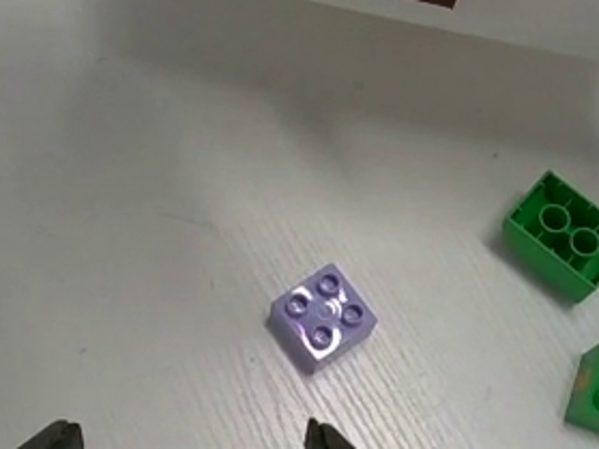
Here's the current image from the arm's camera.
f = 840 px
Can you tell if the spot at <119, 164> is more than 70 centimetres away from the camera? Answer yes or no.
No.
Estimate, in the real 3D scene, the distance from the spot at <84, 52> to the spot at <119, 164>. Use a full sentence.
The spot at <84, 52> and the spot at <119, 164> sit about 6.3 centimetres from each other.
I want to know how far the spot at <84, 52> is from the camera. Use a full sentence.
The spot at <84, 52> has a depth from the camera of 41.1 centimetres.
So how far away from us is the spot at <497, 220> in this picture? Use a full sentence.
Measured from the camera, the spot at <497, 220> is 39.2 centimetres away.
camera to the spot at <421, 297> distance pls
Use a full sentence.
The picture puts the spot at <421, 297> at a depth of 37.3 centimetres.
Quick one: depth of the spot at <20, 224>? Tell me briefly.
The spot at <20, 224> sits 37.1 centimetres from the camera.
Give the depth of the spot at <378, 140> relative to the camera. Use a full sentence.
Seen from the camera, the spot at <378, 140> lies at a depth of 40.4 centimetres.
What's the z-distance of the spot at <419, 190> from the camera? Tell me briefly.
The spot at <419, 190> sits 39.5 centimetres from the camera.
